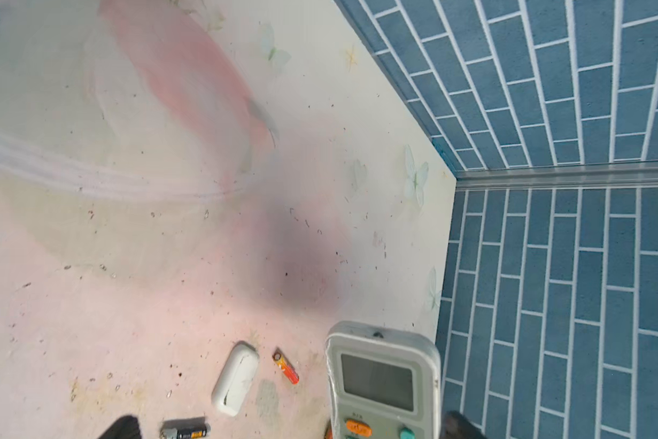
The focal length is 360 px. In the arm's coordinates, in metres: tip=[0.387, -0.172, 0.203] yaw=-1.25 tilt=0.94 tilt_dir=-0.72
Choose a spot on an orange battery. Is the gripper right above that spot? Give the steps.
Orange battery: at (284, 364)
Spot straight below the gripper: (38, 305)
Error right in the picture ≈ 0.209 m
Error up in the picture ≈ -0.098 m
Picture right, in the arm's axes = (cos(yaw), sin(yaw)) = (cos(-1.25), sin(-1.25)) = (0.315, -0.949)
Picture up, in the arm's axes = (-sin(yaw), cos(yaw)) = (0.949, 0.315)
Move = error right · picture right + error up · picture up = 0.209 · (0.315, -0.949) + (-0.098) · (0.949, 0.315) = (-0.027, -0.229) m
Target = tip + move = (0.387, -0.172) + (-0.027, -0.229) = (0.360, -0.401) m
Distance to move = √((-0.027)² + (-0.229)²) = 0.231 m
Lined up (within 0.02 m)? 0.231 ≥ 0.02, so no
